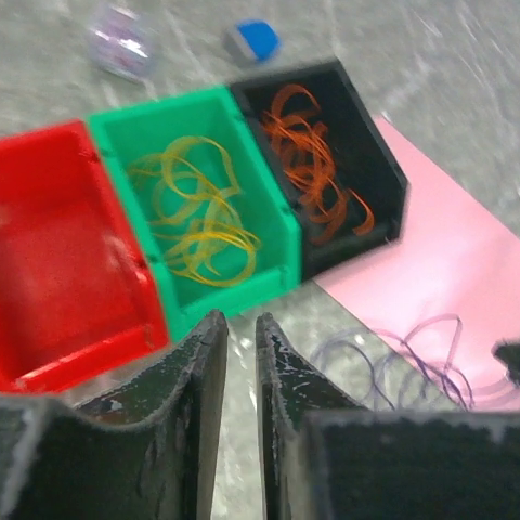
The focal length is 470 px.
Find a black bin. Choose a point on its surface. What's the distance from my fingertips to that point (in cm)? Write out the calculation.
Where the fingertips would meet: at (240, 318), depth ≈ 14.9 cm
Black bin: at (367, 172), depth ≈ 45.2 cm
Ahead = object depth - fingertip depth = 45.2 - 14.9 = 30.3 cm
Right of the fingertips ≈ 11.0 cm
Down from the fingertips ≈ -10.4 cm
Total distance = sqrt(ahead^2 + right^2 + down^2) = sqrt(30.3^2 + 11.0^2 + (-10.4)^2) = 33.9 cm
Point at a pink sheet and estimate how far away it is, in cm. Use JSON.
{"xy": [460, 268], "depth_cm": 50.7}
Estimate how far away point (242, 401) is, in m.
0.400
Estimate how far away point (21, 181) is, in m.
0.369
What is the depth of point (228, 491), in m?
0.375
